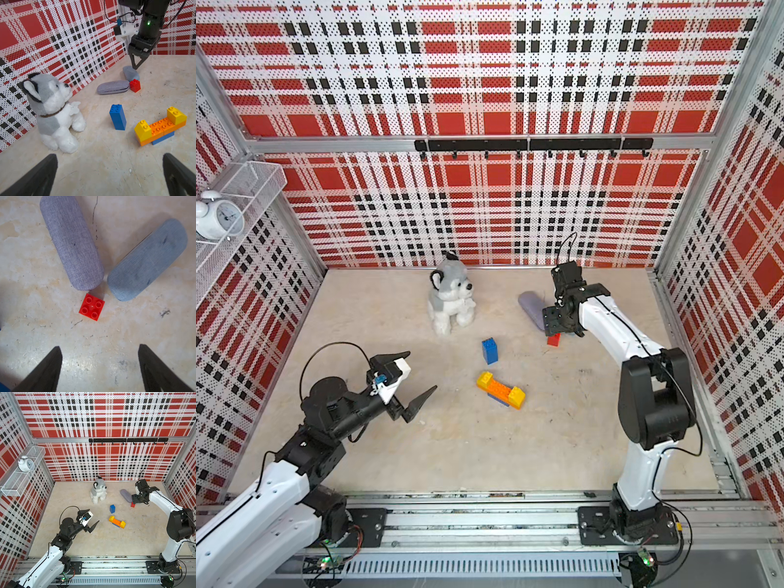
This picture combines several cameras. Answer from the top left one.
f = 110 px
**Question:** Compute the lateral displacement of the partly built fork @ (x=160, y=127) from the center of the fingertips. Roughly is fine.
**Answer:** Right 5 inches.

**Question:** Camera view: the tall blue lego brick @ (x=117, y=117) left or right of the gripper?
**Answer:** Right.

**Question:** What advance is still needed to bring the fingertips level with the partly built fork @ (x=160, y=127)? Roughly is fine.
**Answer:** 6 inches.

